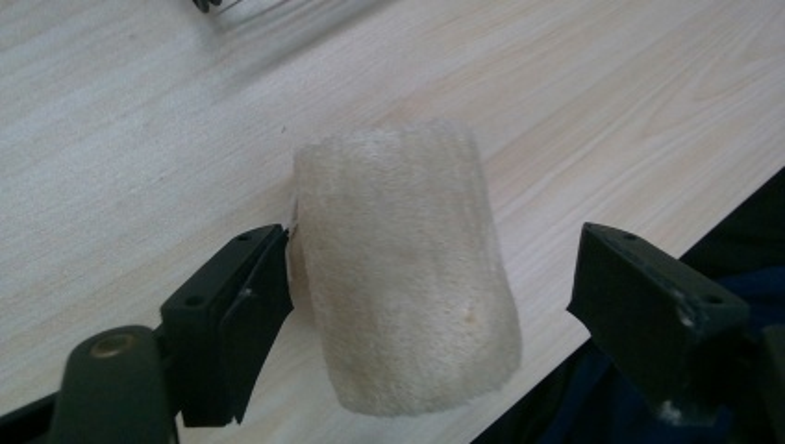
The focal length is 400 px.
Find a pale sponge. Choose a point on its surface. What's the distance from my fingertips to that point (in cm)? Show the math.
Where the fingertips would meet: at (426, 248), depth ≈ 11.4 cm
Pale sponge: at (415, 311), depth ≈ 10.5 cm
Ahead = object depth − fingertip depth = 10.5 − 11.4 = -0.9 cm
Right of the fingertips ≈ -0.4 cm
Down from the fingertips ≈ 1.6 cm
Total distance = √(ahead² + right² + down²) = √((-0.9)² + (-0.4)² + 1.6²) = 1.9 cm
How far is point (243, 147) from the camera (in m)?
0.145
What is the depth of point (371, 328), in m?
0.107
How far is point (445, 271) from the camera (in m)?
0.106
